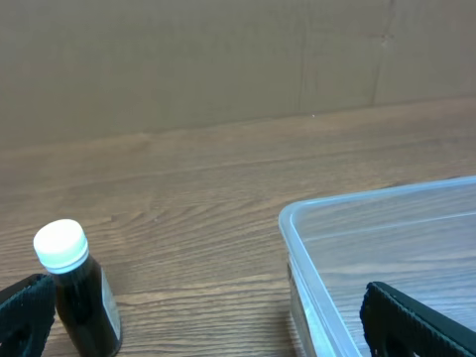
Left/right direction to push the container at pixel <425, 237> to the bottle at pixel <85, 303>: left.
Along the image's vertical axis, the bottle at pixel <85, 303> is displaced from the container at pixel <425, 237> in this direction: down.
